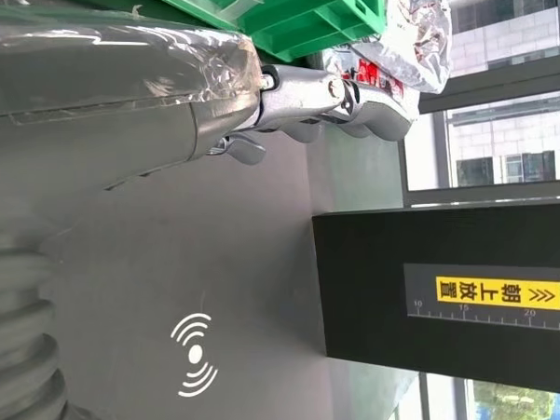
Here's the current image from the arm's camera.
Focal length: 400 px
Q: Give me the depth of point column 512, row 242. Measure in inches. Format: JSON
A: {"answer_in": 12.1}
Q: How far would I have to move to get from point column 486, row 223 to point column 363, row 317 in a straight line (inches)? Format: JSON
A: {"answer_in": 5.8}
Q: Depth comparison between point column 336, row 274 and point column 527, row 331: which is farther? Format: JSON
A: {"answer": "point column 336, row 274"}
Q: Give me the depth of point column 329, row 331. Measure in inches. Format: JSON
A: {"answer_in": 16.5}
Q: For this image, determine the depth of point column 363, row 317. Measure in inches. Format: JSON
A: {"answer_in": 15.4}
Q: Can you measure point column 527, row 331 to point column 538, row 294 (inches)? Format: JSON
A: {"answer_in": 1.3}
